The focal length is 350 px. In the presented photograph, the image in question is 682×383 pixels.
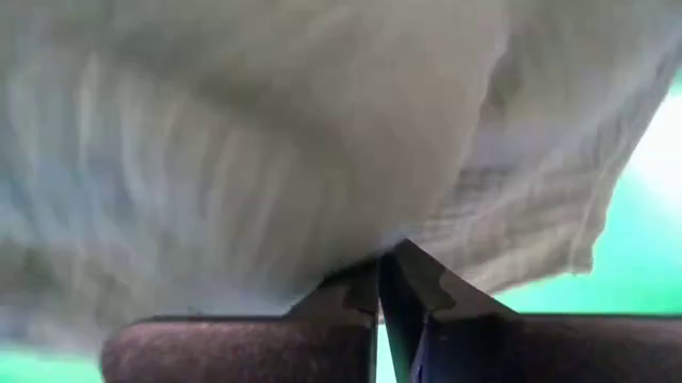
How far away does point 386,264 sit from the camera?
3.39 inches

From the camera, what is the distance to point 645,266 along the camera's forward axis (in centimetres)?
15.3

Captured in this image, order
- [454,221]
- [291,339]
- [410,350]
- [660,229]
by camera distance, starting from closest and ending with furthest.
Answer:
1. [291,339]
2. [410,350]
3. [454,221]
4. [660,229]

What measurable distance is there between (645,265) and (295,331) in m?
0.18

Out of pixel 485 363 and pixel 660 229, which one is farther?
pixel 660 229

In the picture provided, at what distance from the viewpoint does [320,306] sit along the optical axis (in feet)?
0.20

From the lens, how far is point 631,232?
146 mm

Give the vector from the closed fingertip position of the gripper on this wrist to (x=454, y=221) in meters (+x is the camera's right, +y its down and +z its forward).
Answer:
(0.029, -0.008, 0.012)

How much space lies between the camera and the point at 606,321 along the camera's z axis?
36 mm

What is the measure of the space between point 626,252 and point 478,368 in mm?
151

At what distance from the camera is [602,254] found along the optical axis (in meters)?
0.15

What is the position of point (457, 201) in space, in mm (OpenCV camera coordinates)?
(40, 3, 119)

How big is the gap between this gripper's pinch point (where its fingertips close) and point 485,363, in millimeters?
68

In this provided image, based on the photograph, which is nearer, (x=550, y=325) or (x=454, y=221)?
(x=550, y=325)

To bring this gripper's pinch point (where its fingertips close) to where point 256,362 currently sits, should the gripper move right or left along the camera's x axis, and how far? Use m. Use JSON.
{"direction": "left", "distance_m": 0.019}

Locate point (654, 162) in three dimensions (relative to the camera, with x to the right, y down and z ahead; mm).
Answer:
(125, -12, 137)

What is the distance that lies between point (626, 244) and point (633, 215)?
0.01m

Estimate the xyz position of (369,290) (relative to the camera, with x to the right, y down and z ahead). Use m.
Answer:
(0.005, 0.019, 0.067)

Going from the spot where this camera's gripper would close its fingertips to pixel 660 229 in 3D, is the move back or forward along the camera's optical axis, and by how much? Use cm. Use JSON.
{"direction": "forward", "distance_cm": 3.9}

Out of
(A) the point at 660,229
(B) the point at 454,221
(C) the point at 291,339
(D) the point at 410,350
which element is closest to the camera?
(C) the point at 291,339

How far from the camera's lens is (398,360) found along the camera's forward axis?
0.270 feet

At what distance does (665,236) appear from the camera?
15.0 cm

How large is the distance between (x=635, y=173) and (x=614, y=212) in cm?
1.7

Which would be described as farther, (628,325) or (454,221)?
(454,221)

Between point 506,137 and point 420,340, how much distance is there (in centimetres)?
7.8

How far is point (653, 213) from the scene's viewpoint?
0.14 m
